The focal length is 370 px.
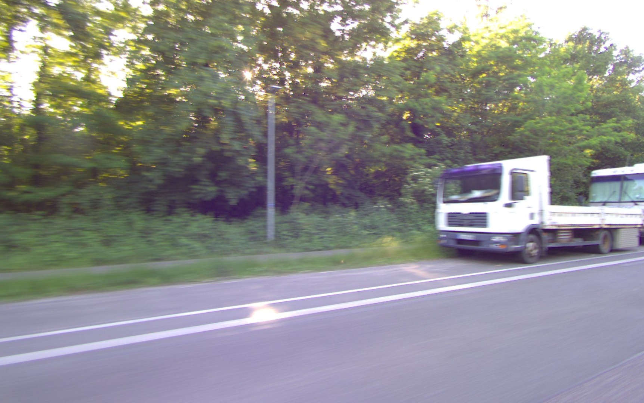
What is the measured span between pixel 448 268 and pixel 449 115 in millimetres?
16517

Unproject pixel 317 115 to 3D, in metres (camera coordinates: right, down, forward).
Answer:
(-0.16, -3.02, 13.37)

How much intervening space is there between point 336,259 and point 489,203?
4.17 meters

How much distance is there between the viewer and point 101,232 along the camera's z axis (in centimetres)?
1110

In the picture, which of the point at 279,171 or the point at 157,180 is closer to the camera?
the point at 157,180

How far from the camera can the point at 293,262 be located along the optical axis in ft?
29.1

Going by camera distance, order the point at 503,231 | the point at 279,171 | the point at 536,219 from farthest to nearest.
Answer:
the point at 279,171, the point at 536,219, the point at 503,231

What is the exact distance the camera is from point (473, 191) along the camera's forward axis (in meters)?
10.0

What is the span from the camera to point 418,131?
944 inches

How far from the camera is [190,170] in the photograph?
14.6 m

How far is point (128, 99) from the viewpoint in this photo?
44.9 ft

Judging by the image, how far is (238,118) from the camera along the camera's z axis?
43.7 ft

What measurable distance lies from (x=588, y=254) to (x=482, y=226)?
3.70m

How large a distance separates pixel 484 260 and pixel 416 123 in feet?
47.8

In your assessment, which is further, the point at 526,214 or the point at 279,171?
the point at 279,171

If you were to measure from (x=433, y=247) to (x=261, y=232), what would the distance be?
5979 millimetres

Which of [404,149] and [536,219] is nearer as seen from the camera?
[536,219]

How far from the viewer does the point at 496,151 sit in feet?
85.7

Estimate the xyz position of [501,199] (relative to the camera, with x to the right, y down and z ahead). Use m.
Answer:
(4.53, -0.04, 9.36)

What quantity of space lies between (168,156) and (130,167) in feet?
11.9

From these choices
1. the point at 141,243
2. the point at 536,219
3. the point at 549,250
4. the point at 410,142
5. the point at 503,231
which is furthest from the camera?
the point at 410,142

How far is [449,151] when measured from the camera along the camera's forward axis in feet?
76.7

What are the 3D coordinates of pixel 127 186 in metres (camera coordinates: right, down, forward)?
(-6.81, -0.51, 12.74)
